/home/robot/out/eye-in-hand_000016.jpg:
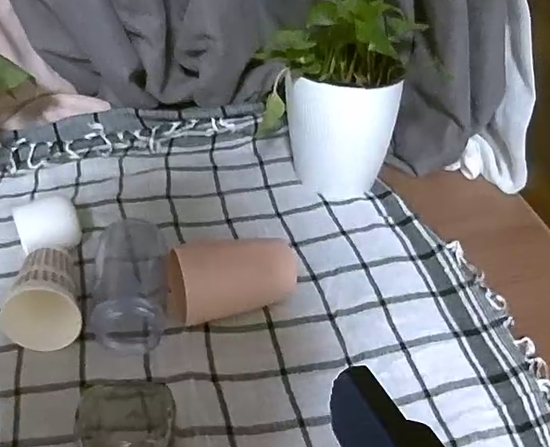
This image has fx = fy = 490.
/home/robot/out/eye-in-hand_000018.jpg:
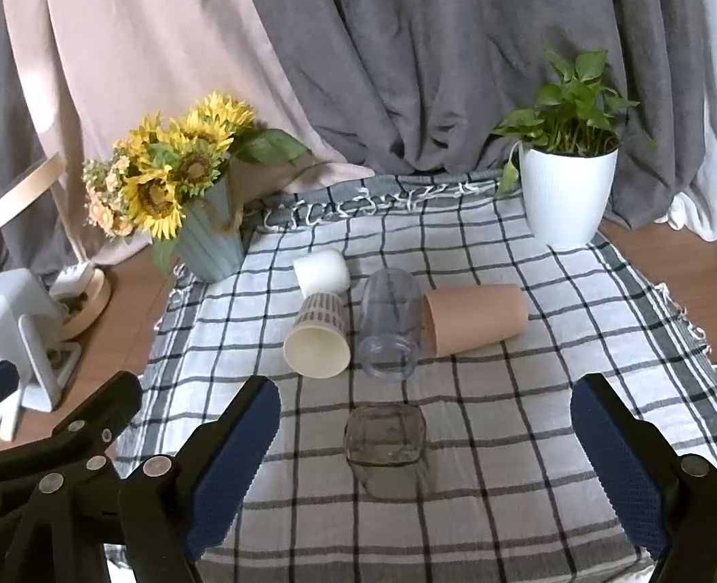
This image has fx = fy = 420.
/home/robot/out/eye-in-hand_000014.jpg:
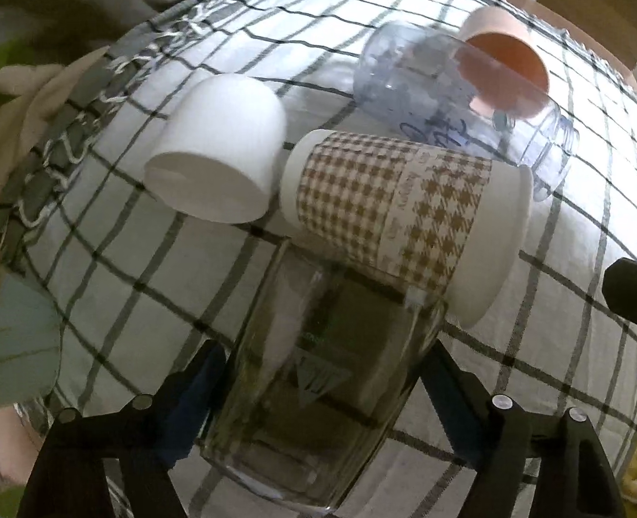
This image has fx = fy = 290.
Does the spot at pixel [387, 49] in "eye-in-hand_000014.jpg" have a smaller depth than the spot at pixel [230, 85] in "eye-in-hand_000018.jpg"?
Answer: Yes.
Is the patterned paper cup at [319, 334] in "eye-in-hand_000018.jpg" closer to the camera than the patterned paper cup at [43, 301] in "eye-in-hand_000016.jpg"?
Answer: No.
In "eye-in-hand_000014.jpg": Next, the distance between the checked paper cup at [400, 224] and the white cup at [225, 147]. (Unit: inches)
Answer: 3.0 in.
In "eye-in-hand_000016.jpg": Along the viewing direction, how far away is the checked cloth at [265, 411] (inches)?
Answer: 14.9 in.
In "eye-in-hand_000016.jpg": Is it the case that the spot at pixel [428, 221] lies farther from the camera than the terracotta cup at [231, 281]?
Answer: Yes.
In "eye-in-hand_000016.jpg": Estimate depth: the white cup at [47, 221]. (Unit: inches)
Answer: 18.3 in.
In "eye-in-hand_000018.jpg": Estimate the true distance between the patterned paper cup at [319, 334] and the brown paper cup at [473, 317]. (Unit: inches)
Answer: 6.4 in.
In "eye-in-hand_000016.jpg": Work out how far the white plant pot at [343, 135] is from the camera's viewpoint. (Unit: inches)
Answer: 21.2 in.
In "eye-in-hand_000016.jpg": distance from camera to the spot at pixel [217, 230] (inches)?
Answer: 21.6 in.
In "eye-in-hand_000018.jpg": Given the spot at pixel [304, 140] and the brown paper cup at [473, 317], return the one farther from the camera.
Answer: The spot at pixel [304, 140].
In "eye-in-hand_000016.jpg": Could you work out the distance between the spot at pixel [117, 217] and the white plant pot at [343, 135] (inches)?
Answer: 10.9 in.
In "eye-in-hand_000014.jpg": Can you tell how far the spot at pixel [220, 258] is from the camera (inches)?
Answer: 6.2 in.
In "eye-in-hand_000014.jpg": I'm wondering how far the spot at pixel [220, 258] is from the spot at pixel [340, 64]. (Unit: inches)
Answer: 6.9 in.
